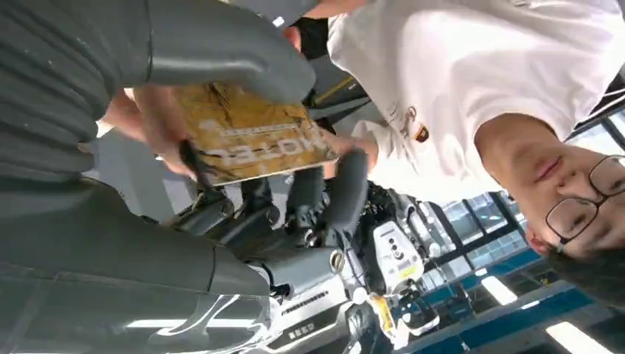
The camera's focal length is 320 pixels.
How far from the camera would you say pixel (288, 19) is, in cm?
About 50.5 centimeters

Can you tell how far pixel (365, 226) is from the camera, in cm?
About 196.2 centimeters

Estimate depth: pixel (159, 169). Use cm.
About 149.2 centimeters

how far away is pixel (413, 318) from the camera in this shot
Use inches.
About 72.8 inches

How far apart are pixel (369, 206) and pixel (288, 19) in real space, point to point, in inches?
About 63.2 inches

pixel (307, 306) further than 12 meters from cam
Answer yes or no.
No

